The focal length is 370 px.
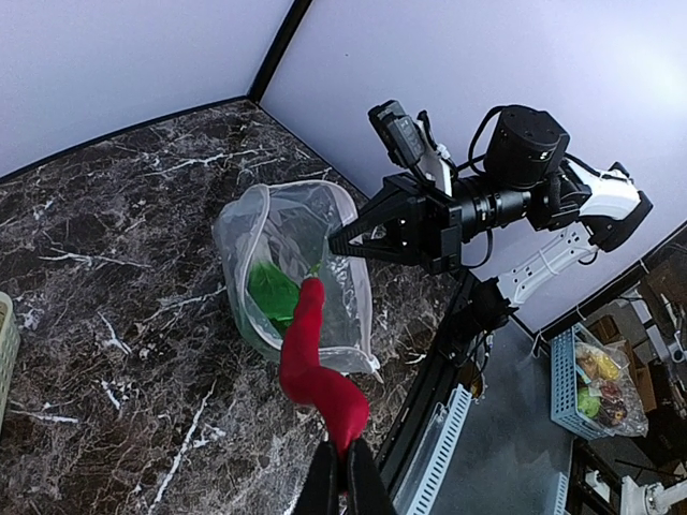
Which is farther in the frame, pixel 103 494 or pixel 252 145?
pixel 252 145

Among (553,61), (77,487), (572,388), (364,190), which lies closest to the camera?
(77,487)

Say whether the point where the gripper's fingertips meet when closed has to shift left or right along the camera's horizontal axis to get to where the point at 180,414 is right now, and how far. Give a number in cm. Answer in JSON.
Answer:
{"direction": "left", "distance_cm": 18.6}

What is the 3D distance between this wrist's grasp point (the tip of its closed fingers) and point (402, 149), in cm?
24.0

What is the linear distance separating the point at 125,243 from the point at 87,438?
282mm

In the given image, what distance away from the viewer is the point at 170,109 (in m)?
0.71

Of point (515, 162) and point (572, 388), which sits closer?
point (515, 162)

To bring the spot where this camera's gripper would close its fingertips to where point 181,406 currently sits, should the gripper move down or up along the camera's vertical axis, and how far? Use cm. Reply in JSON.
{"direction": "down", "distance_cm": 12.4}

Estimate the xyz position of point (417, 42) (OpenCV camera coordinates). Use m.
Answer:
(0.181, -0.475, 0.699)

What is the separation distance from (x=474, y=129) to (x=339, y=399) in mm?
771

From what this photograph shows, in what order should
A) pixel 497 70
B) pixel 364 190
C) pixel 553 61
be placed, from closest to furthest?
pixel 553 61 < pixel 497 70 < pixel 364 190

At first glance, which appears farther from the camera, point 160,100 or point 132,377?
point 160,100

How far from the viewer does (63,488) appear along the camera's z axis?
26.4cm

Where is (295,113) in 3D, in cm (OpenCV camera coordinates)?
(-10.4, -39.1, 93.3)

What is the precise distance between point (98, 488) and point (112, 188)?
1.463ft

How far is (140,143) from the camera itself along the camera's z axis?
23.86 inches

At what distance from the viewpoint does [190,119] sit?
0.72 meters

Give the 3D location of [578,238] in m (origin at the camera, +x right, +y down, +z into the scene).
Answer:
(0.403, -0.033, 0.518)

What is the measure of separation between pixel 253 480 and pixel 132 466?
0.14 metres

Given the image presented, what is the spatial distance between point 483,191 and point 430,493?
1.472 feet

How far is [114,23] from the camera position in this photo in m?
0.43

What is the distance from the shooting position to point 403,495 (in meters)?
0.45

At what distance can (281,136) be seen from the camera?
0.84 m

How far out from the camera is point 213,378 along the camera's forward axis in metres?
0.44

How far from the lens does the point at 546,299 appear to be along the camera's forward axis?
2.695 feet

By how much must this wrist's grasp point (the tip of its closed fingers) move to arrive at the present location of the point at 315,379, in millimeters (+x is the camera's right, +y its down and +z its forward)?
(-9, -12, 31)

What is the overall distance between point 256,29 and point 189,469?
2.847 feet
